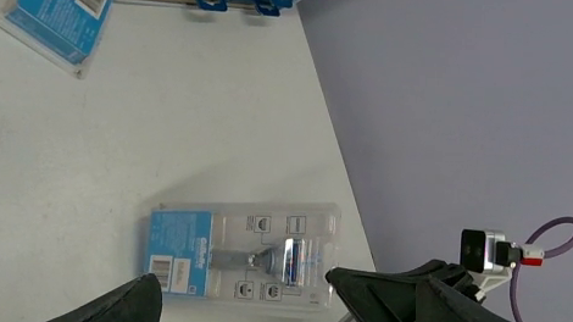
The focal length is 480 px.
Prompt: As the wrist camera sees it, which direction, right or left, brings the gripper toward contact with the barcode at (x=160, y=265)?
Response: left

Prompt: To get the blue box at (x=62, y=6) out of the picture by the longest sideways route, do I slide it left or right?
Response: right

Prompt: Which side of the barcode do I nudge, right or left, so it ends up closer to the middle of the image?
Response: left

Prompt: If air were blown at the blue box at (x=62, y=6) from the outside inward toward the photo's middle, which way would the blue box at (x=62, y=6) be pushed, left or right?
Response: right

